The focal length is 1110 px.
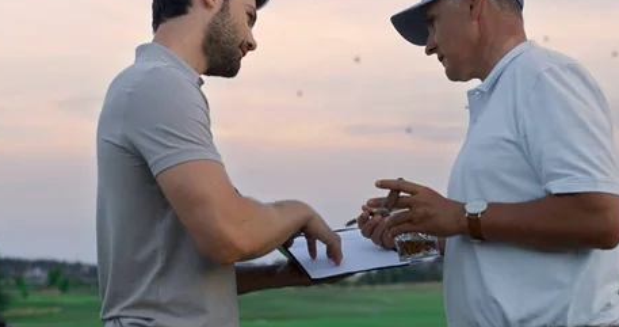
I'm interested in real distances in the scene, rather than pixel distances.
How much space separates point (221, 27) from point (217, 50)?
0.07 meters

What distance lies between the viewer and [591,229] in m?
3.13

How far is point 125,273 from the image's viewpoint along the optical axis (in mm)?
3176

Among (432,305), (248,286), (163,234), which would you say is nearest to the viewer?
(163,234)

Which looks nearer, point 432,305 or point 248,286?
point 248,286

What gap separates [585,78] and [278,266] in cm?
122

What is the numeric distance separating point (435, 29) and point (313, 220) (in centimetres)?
85

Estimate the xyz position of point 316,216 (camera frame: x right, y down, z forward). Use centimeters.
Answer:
(2, 16, 334)

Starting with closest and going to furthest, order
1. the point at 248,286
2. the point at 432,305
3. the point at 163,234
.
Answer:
the point at 163,234, the point at 248,286, the point at 432,305

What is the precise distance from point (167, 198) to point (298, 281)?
0.87m

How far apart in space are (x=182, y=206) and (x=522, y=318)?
1.06 meters

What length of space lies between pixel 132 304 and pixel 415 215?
857 millimetres

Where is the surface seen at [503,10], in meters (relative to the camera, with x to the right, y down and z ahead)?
(0.63, -0.50, 3.59)

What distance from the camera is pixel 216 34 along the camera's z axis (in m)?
3.32

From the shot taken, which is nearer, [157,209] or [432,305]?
[157,209]

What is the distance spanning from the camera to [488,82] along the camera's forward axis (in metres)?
3.50

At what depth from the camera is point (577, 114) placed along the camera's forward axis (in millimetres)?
3192

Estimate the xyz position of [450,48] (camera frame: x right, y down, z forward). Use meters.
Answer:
(0.47, -0.38, 3.66)

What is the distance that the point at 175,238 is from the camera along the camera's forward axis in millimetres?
3105

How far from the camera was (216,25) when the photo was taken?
3.32 m

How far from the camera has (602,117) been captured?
3254 millimetres

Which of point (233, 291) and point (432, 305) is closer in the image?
point (233, 291)

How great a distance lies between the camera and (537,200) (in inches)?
125
